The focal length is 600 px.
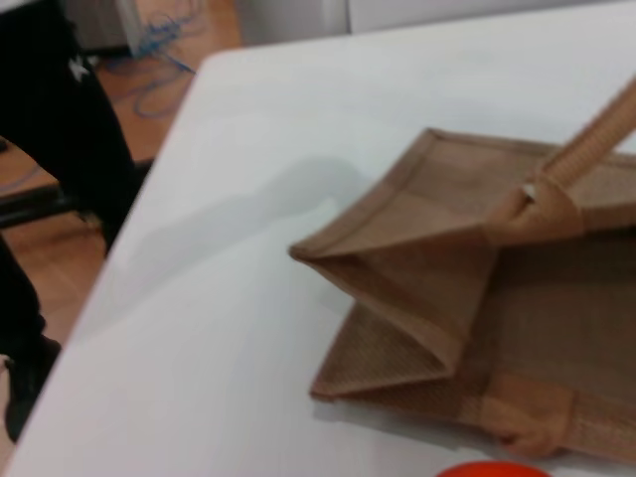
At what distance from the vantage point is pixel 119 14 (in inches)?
98.27

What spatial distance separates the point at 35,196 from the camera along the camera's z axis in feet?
4.883

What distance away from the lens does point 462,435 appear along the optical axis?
302 mm

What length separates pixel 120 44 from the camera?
257.3 cm

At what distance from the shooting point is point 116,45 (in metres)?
2.574

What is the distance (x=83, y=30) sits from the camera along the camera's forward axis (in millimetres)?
2529

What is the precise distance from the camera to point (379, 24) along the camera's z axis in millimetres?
729

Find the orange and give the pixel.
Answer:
(494, 469)
